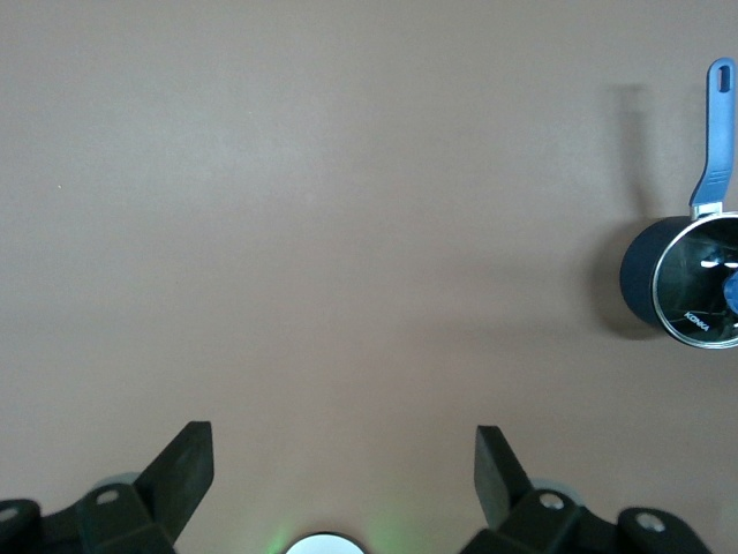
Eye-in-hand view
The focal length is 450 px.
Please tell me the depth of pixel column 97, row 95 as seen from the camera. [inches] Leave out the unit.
23.4
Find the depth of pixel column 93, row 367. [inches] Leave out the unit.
26.1
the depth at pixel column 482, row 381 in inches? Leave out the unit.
26.1
